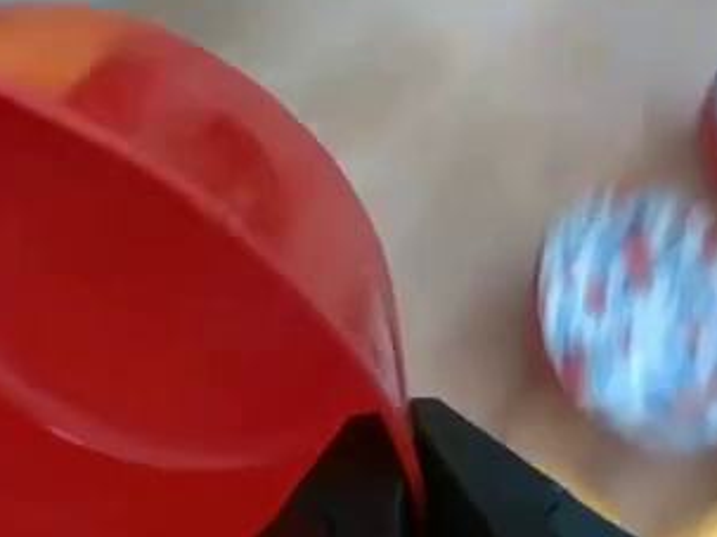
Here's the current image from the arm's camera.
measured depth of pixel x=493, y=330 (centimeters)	39
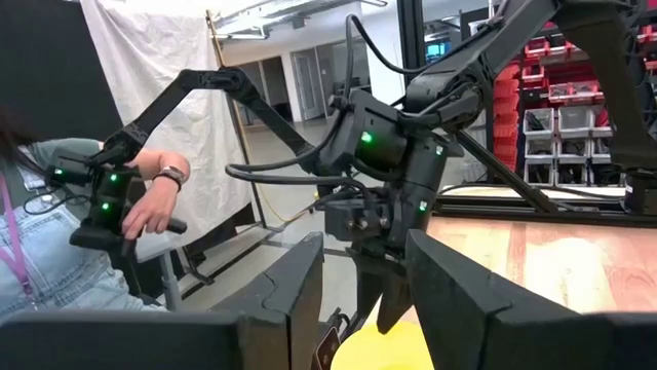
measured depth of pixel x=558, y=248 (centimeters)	52
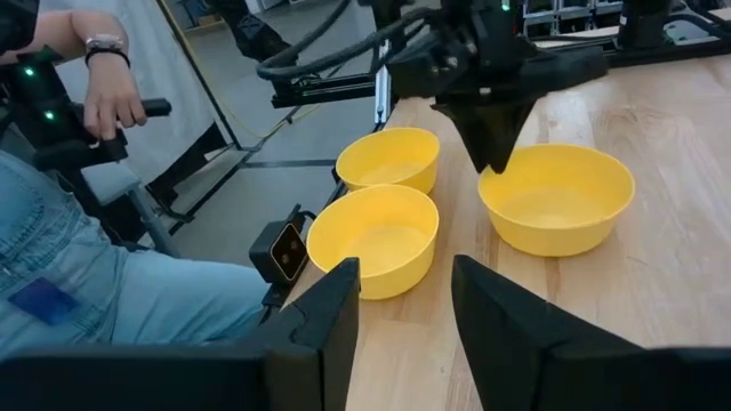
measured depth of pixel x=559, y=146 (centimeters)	34
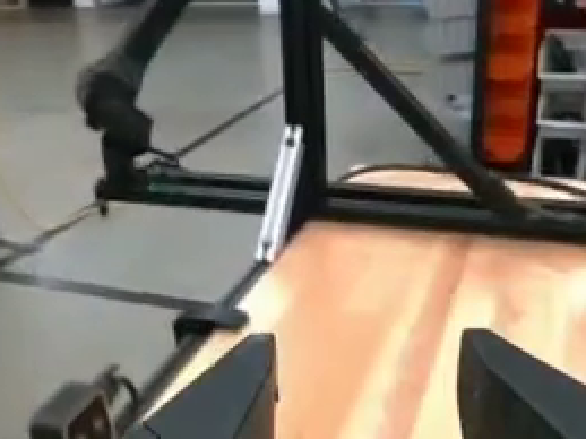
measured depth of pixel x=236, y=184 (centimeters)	90
